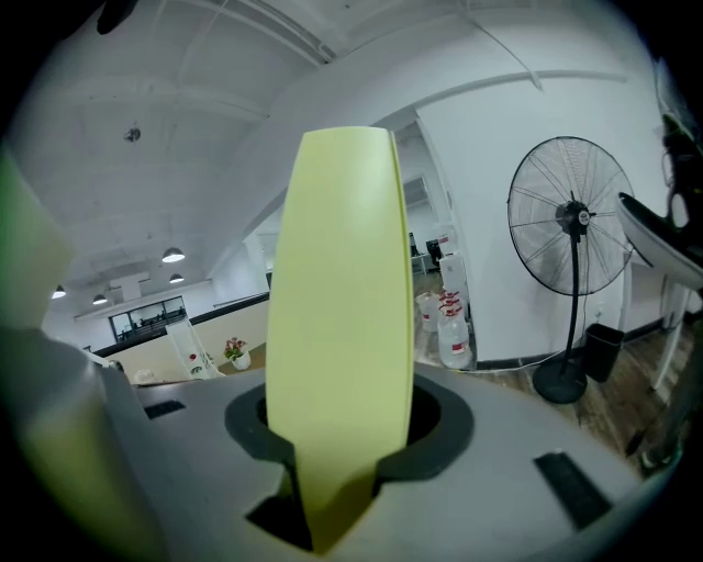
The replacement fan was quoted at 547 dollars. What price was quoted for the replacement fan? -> 547 dollars
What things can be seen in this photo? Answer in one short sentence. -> There is a long pale yellow piece in front, a standing fan, a dark bin, some plastic jugs, a potted plant and ceiling lamps.
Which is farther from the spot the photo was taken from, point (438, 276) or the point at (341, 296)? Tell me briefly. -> Looks like point (438, 276).
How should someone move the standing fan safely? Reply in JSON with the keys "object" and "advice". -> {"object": "standing fan", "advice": "Switch it off and unplug it, then hold it by the pole and keep it upright while moving it."}
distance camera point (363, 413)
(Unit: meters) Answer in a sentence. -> I'd estimate 0.05 m.
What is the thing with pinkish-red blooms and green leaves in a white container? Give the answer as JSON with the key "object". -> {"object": "potted flowering plant"}
